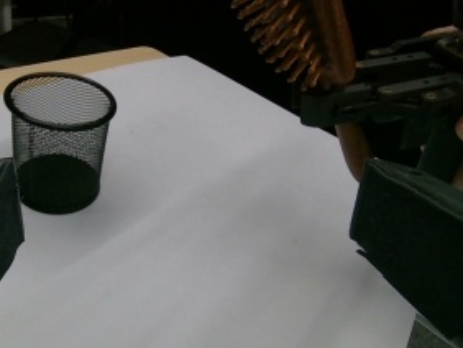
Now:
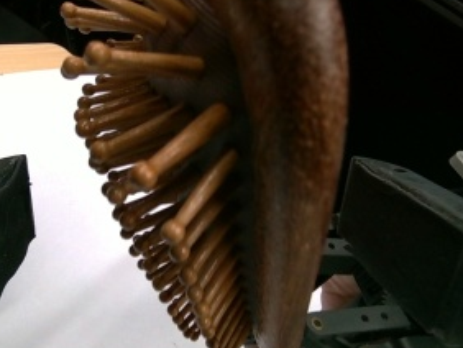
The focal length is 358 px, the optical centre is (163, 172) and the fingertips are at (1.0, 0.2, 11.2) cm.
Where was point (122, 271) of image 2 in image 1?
[248, 172]
